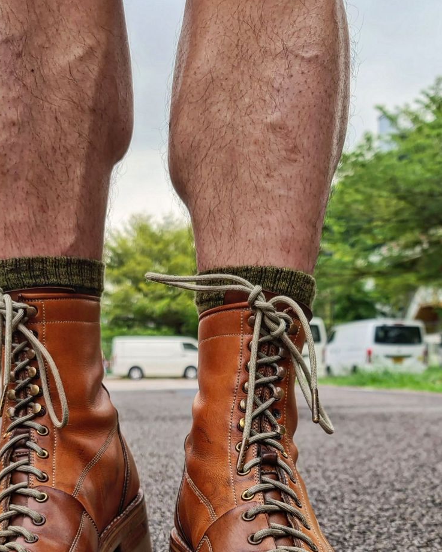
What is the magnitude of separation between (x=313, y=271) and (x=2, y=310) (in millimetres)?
357

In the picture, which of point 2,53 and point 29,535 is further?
point 2,53

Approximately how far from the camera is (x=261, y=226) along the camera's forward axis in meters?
0.76

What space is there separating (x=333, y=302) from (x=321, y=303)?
0.47 metres

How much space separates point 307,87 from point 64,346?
398 mm

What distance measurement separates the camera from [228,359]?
734 millimetres

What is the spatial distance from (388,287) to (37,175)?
14.6 m

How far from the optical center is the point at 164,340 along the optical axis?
72.2ft

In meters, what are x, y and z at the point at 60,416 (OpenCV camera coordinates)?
(-0.18, 0.16, 0.75)

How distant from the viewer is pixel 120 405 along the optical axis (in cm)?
493

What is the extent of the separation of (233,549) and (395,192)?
12.6m

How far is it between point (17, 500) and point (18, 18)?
1.79ft

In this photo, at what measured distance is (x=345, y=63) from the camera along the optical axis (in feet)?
2.84

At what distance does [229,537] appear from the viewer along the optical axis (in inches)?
25.5

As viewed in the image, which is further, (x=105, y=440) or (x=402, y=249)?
(x=402, y=249)

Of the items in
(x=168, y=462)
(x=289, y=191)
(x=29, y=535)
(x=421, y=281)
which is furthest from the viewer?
(x=421, y=281)

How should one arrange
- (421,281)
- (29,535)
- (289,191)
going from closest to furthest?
1. (29,535)
2. (289,191)
3. (421,281)

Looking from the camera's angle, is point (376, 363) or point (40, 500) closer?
point (40, 500)

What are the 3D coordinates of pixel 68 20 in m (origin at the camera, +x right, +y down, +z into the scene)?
(-0.18, -0.30, 0.83)

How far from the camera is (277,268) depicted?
74cm

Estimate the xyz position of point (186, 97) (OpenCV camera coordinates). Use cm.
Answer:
(-4, -21, 83)

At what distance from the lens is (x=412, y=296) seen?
72.0 feet

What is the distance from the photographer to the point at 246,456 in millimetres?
695
